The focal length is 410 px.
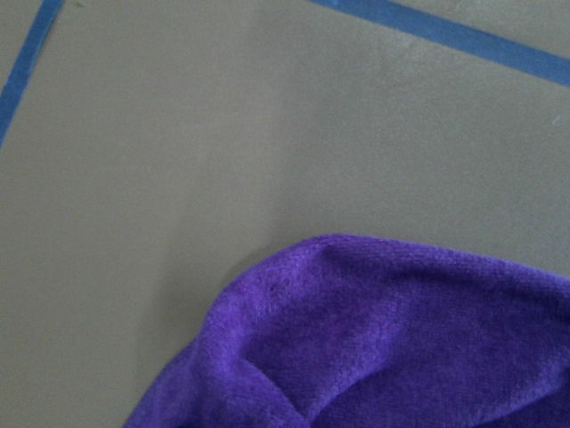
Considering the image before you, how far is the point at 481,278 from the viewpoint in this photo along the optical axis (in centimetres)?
14.4

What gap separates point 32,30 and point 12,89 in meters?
0.03

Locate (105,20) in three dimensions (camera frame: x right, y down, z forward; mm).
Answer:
(-76, -81, 173)

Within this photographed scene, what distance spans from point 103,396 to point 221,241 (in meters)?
0.08

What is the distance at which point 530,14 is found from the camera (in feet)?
0.52

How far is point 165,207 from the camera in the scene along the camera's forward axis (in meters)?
0.17

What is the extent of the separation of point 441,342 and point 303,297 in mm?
52

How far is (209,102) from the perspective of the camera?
0.17m

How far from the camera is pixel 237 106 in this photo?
0.543 feet

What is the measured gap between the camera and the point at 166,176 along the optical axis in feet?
0.54

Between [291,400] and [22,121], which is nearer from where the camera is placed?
[291,400]

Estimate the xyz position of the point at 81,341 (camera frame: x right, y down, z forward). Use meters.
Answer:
(-0.082, 0.051, 0.164)

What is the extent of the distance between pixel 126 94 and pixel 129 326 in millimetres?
94

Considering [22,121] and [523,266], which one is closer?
[523,266]

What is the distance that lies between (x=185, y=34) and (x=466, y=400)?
0.573ft

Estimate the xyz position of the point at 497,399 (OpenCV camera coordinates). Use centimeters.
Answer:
(7.2, 6.3, 13.9)

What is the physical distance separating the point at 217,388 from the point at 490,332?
0.10m

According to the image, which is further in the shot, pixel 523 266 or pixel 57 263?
pixel 57 263

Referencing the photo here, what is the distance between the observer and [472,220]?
0.15 meters

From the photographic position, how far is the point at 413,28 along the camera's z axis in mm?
162

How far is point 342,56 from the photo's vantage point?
163 millimetres
